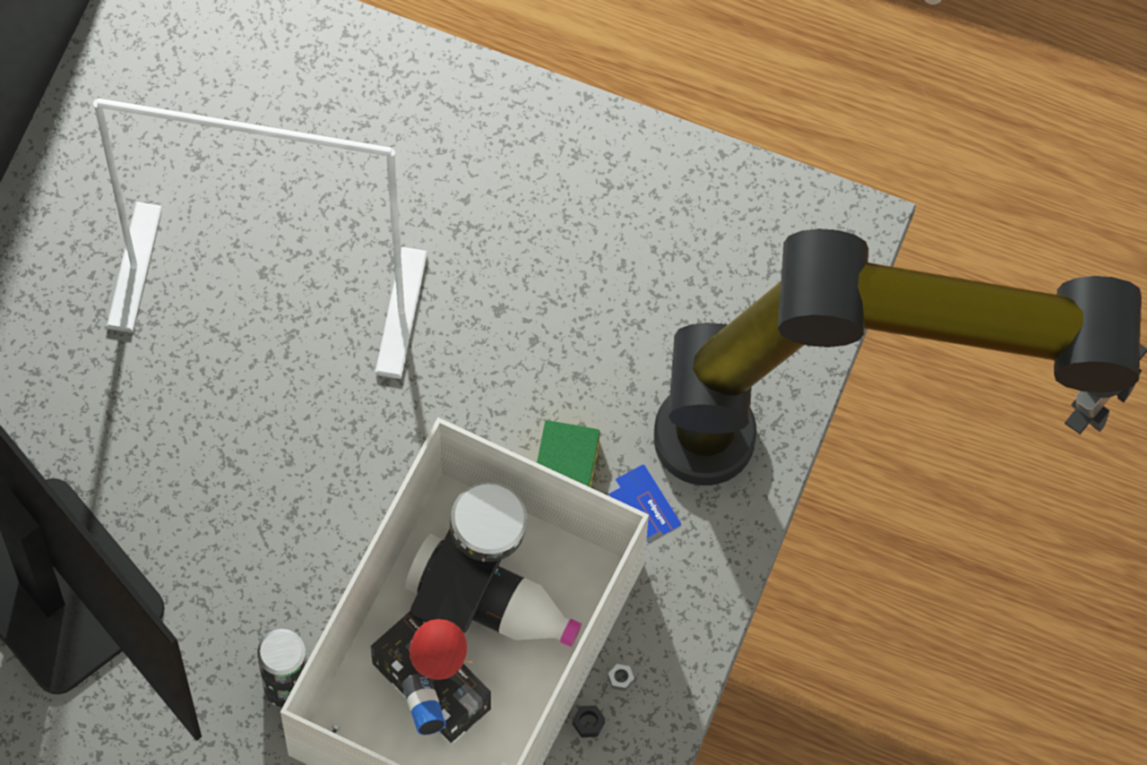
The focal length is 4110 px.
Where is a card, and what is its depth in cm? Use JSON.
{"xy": [644, 500], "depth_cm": 472.6}
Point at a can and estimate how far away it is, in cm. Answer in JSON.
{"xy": [488, 521], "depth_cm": 457.5}
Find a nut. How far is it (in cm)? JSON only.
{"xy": [592, 712], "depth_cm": 462.1}
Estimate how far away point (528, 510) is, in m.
4.705
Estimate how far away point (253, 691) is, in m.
4.638
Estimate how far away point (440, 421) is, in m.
4.577
